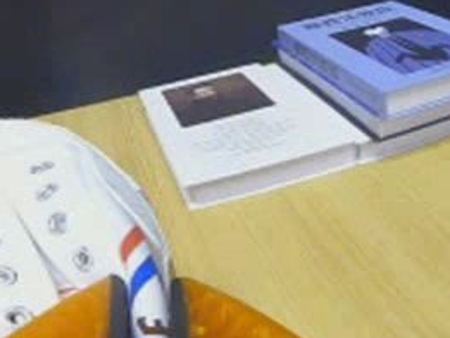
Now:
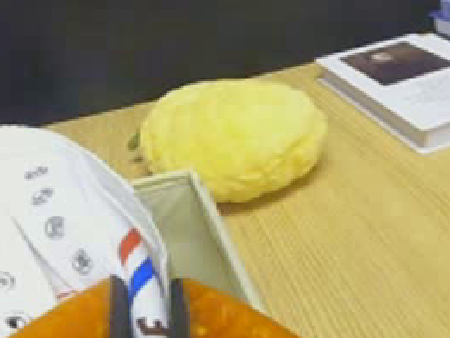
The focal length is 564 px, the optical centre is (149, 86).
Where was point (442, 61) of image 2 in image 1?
[263, 99]
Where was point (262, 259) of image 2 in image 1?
out of view
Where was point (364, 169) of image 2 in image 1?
hidden
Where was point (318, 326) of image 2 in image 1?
out of view
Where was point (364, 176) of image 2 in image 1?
hidden
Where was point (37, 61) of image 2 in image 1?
out of view
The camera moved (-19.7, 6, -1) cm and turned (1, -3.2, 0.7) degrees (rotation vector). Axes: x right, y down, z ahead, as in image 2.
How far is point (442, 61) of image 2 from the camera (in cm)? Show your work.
Same point in image 1: (263, 99)
Lens distortion: too large to triangulate
Depth ~ 62.1 cm
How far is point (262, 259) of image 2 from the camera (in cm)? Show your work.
Same point in image 1: out of view, so can't triangulate
Depth ~ 41.0 cm
